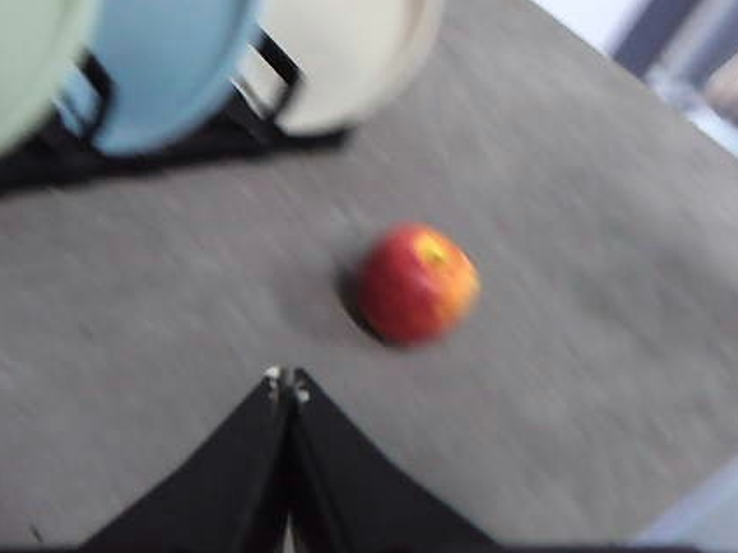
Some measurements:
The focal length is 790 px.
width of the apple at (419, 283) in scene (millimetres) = 75
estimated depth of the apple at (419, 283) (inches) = 19
